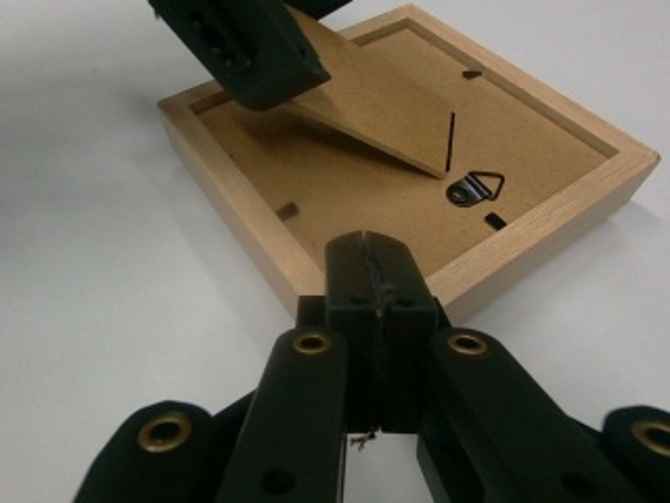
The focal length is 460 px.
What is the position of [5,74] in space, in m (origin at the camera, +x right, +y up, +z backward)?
(-0.168, 0.090, -0.223)

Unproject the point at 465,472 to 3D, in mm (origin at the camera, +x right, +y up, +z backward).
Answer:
(19, -32, -66)

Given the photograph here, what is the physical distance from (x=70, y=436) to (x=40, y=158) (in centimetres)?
12.3

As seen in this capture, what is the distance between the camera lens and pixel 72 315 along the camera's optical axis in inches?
5.71

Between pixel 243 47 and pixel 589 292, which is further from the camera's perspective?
pixel 589 292

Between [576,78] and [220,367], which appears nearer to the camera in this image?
[220,367]

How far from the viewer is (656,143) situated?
192mm

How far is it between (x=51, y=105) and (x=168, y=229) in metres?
0.103

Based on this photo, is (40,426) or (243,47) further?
(40,426)

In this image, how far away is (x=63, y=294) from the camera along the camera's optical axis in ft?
0.490

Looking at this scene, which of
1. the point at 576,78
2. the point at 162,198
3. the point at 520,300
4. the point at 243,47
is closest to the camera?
the point at 243,47

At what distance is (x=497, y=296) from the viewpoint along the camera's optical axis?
0.150 m

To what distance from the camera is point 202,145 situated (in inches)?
5.85

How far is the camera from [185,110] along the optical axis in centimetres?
15.8

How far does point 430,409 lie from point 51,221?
0.523 feet

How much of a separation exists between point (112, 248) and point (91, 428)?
0.208 ft

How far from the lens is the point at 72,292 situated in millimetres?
150

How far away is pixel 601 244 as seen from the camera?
16.2cm

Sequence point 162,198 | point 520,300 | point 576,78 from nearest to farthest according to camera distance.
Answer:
point 520,300
point 162,198
point 576,78

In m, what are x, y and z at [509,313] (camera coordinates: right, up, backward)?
(0.055, -0.020, -0.147)

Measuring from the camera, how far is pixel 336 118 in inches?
5.07

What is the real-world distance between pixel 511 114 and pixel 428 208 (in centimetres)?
5.5

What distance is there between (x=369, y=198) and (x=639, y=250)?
0.099m
